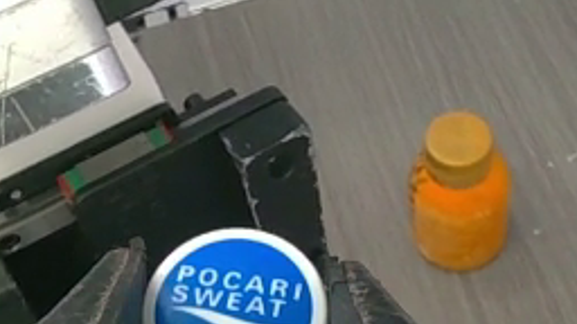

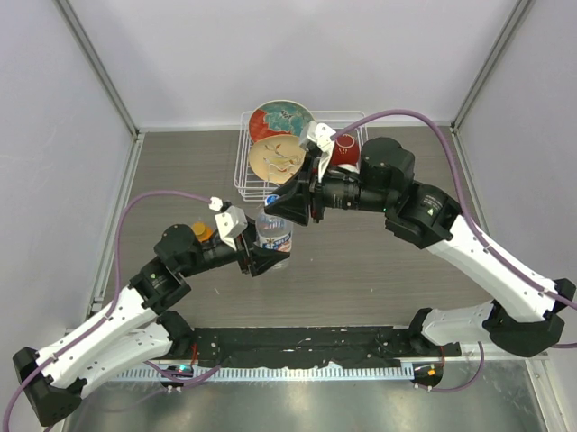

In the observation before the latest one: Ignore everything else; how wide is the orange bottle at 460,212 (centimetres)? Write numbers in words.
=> six centimetres
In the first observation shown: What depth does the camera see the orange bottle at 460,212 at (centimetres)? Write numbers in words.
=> fifty-three centimetres
